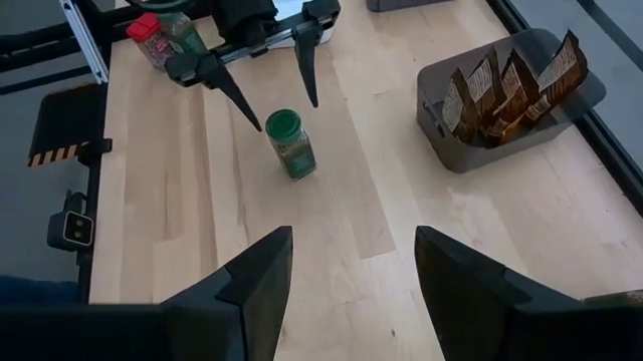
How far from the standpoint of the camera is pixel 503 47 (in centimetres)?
44.6

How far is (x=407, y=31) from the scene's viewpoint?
0.579 meters

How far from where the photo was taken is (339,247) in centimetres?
42.9

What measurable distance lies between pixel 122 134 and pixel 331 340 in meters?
0.481

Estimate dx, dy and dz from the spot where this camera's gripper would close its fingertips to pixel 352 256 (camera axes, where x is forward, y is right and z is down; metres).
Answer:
(0.313, 0.028, 0.079)

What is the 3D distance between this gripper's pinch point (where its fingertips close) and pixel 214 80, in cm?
26.8

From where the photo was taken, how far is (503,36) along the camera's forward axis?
547mm

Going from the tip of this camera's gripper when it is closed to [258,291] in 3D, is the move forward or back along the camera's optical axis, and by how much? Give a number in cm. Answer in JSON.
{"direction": "back", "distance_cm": 4.2}

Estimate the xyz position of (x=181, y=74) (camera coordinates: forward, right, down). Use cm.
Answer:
(31.0, -13.5, -10.2)

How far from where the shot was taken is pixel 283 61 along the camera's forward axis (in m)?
0.585

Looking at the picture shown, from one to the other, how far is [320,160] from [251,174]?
0.107m

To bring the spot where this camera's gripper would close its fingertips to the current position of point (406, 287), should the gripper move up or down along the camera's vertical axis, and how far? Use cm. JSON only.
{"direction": "down", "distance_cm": 11.2}

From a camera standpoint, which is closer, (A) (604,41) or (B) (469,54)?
(B) (469,54)

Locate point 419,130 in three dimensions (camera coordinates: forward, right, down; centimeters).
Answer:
(48.8, 14.5, -7.6)

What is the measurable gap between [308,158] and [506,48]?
0.315 meters

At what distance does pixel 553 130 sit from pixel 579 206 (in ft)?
0.334

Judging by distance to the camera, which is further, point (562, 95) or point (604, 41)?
point (604, 41)

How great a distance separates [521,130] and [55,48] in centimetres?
88.1

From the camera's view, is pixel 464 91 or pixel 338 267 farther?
pixel 338 267

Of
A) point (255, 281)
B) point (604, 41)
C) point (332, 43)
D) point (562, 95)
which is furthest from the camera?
point (604, 41)

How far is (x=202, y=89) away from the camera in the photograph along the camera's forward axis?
58.1 cm

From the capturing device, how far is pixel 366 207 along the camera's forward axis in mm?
448

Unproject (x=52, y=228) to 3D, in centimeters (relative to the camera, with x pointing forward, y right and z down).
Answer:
(43.4, -36.4, 6.4)

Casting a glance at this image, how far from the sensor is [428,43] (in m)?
0.560

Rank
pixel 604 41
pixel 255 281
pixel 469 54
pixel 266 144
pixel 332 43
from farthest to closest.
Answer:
pixel 604 41 > pixel 332 43 > pixel 266 144 > pixel 469 54 > pixel 255 281

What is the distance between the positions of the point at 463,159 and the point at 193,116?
43.3 cm

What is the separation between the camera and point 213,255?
0.445 metres
